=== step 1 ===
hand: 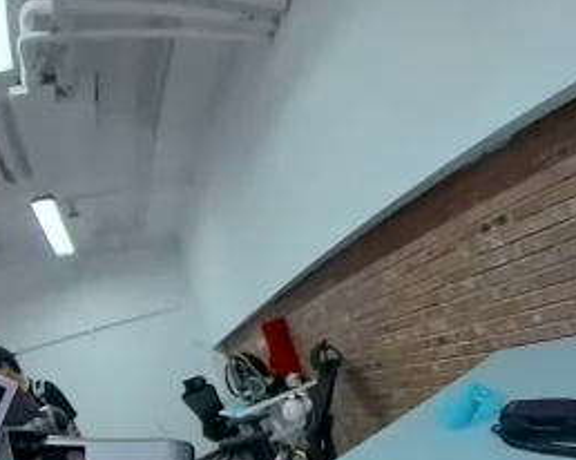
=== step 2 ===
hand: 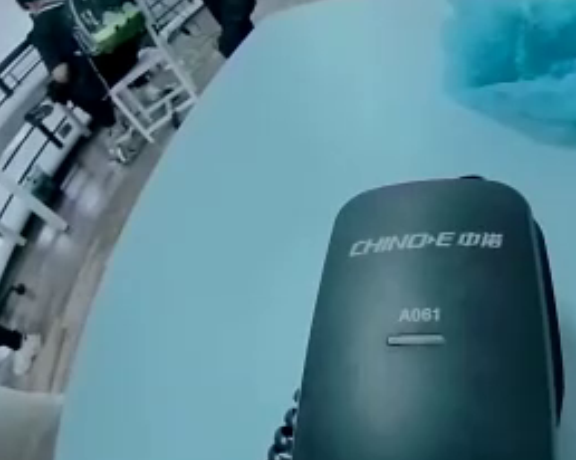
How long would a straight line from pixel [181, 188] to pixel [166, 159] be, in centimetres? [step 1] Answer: Straight line: 59 cm.
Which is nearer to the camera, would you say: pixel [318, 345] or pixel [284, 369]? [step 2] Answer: Pixel [318, 345], by the look of it.
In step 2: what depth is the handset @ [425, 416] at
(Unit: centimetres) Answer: The depth is 7 cm.
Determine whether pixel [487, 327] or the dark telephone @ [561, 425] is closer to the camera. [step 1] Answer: I'd say the dark telephone @ [561, 425].
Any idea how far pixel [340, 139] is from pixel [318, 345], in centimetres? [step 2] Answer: 14 cm
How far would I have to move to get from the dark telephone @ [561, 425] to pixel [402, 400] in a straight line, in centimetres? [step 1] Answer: That's roughly 133 cm.
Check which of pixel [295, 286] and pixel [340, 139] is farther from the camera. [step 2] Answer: Probably pixel [340, 139].
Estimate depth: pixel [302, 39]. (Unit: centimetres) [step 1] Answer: Maybe 174 cm.
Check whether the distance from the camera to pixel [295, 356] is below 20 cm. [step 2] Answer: yes
